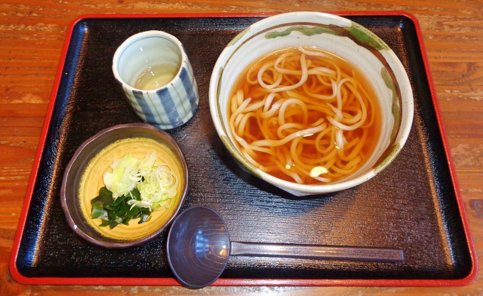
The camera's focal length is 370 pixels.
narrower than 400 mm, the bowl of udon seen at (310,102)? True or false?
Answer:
True.
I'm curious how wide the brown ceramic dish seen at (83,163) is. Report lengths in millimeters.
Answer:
Best guess: 119 mm.
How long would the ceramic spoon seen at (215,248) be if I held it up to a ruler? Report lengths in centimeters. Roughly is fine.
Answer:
About 20 cm.
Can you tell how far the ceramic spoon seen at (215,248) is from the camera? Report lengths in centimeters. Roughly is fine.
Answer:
I'd say 32 cm.
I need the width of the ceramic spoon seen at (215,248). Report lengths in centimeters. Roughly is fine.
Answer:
My estimate is 6 cm.
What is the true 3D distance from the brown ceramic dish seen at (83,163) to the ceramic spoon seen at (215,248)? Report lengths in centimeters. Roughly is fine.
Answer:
Estimated: 15 cm.
